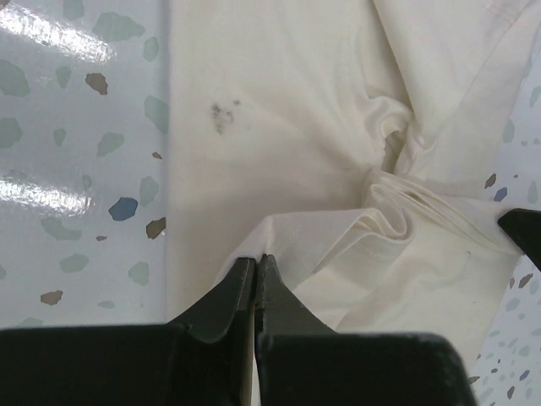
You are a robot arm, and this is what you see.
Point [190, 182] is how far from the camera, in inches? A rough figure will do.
7
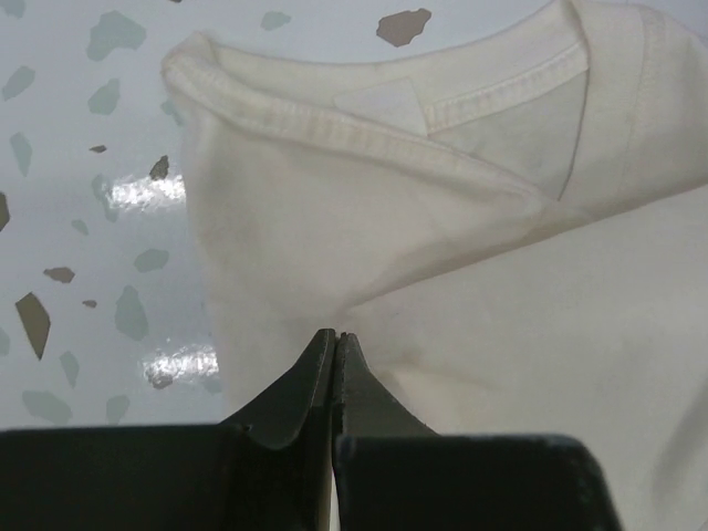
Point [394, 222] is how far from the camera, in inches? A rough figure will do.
7
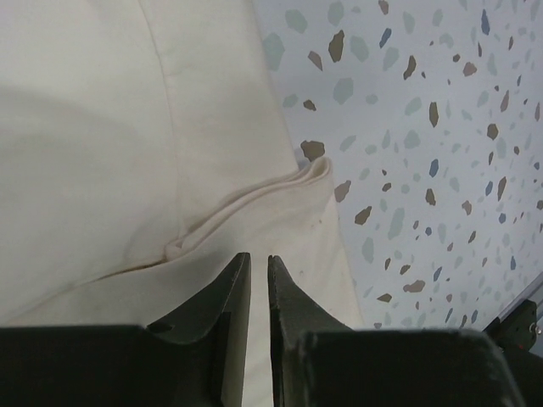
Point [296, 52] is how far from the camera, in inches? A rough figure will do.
8
